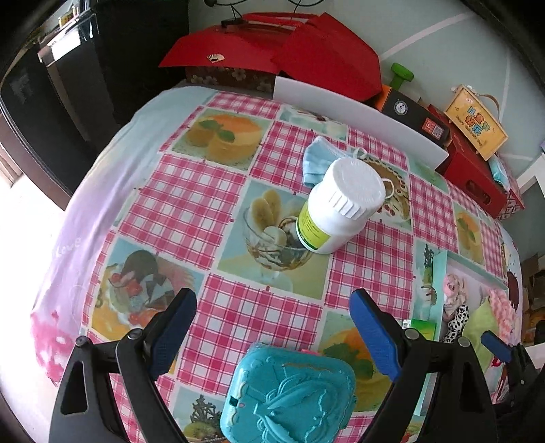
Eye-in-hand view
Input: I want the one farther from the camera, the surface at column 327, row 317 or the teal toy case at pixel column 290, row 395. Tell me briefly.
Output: The surface at column 327, row 317 is more distant.
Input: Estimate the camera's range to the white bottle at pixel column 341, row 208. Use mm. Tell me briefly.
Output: The camera is 148 millimeters from the white bottle at pixel column 341, row 208.
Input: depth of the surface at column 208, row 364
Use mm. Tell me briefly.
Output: It's 169 millimeters away.
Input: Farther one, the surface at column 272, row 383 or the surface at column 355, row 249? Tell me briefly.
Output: The surface at column 355, row 249 sits farther back.
